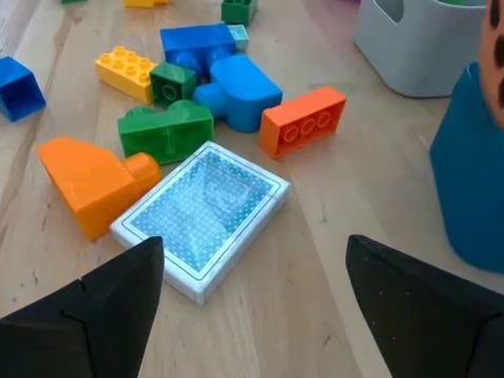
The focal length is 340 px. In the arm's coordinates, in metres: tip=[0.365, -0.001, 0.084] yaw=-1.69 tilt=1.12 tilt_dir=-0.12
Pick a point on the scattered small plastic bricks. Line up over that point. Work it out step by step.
Scattered small plastic bricks: pixel (188, 84)
Where the gripper would land: (243, 340)
Offset right in the image ≈ -0.037 m
Offset up in the image ≈ 0.183 m
Image right, in the arm's axes = (cos(yaw), sin(yaw)) = (cos(-1.69), sin(-1.69)) = (-0.119, -0.993)
Image up, in the arm's axes = (-sin(yaw), cos(yaw)) = (0.993, -0.119)
Move = offset right × image right + offset up × image up = -0.037 × (-0.119, -0.993) + 0.183 × (0.993, -0.119) = (0.186, 0.015) m
Target = tip + move = (0.365, -0.001) + (0.186, 0.015) = (0.551, 0.014) m
Length of the move = √(0.186² + 0.015²) = 0.187 m
Lined up to begin with (within 0.02 m)? 0.187 ≥ 0.02, so no
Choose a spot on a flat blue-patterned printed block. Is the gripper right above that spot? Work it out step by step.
Flat blue-patterned printed block: pixel (202, 213)
Where the gripper would land: (243, 340)
Offset right in the image ≈ -0.022 m
Offset up in the image ≈ 0.065 m
Image right, in the arm's axes = (cos(yaw), sin(yaw)) = (cos(-1.69), sin(-1.69)) = (-0.119, -0.993)
Image up, in the arm's axes = (-sin(yaw), cos(yaw)) = (0.993, -0.119)
Move = offset right × image right + offset up × image up = -0.022 × (-0.119, -0.993) + 0.065 × (0.993, -0.119) = (0.067, 0.014) m
Target = tip + move = (0.365, -0.001) + (0.067, 0.014) = (0.432, 0.013) m
Length of the move = √(0.067² + 0.014²) = 0.068 m
Lined up (within 0.02 m)? 0.068 ≥ 0.02, so no
